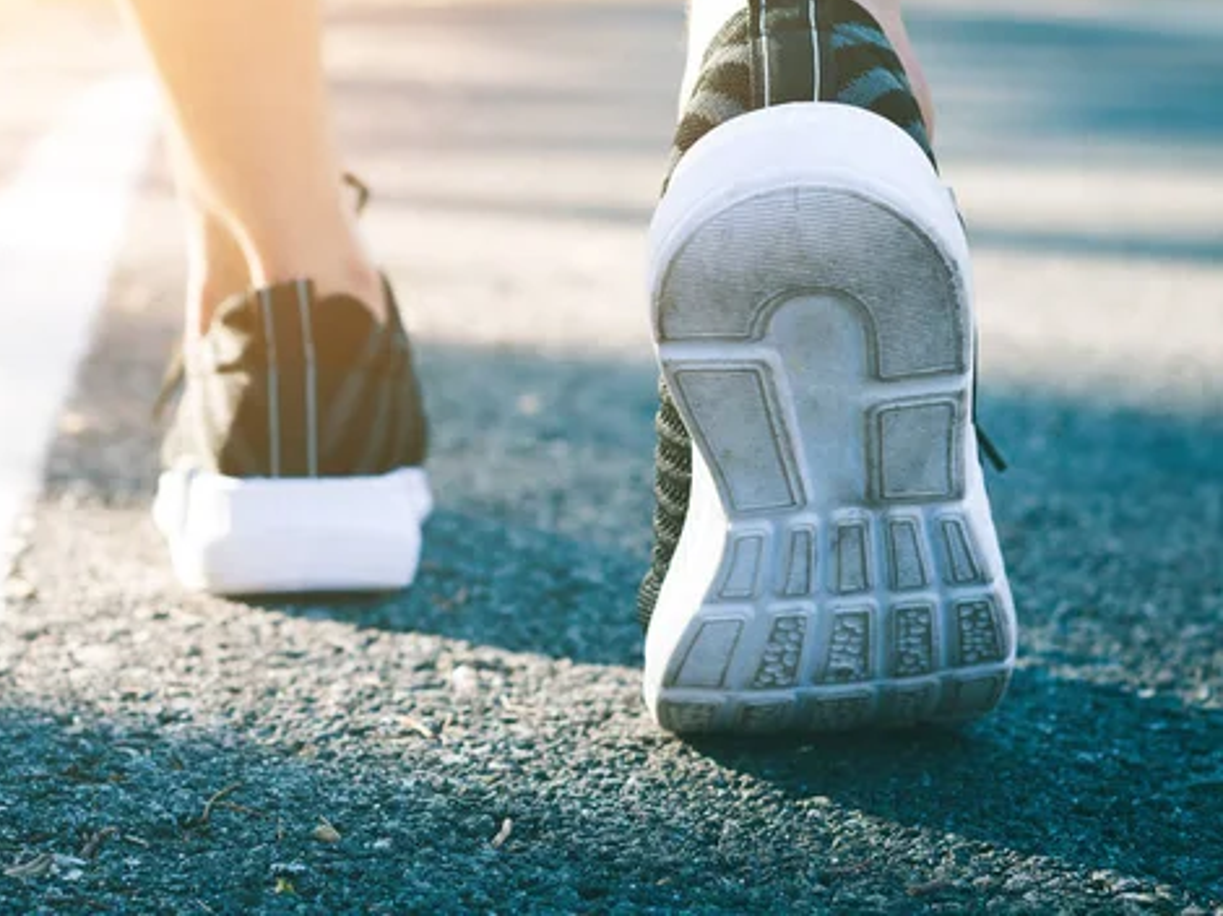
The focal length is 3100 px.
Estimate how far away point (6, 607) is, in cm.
103.4
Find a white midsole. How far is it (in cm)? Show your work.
Pixel: (711, 526)
Edges: (794, 698), (805, 105)
Size in pixels = √((805 − 794)² + (698 − 105)²) = 593 px
Physical size ≈ 16.4 cm
Depth = focal length × physical size / size in pixels = 3100 × 16.4 / 593 = 85.7 cm
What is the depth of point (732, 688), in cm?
88.6
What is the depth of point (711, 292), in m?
0.856
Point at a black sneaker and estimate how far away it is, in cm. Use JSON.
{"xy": [813, 396], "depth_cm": 86.8}
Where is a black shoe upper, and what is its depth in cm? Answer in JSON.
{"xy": [758, 84], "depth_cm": 88.1}
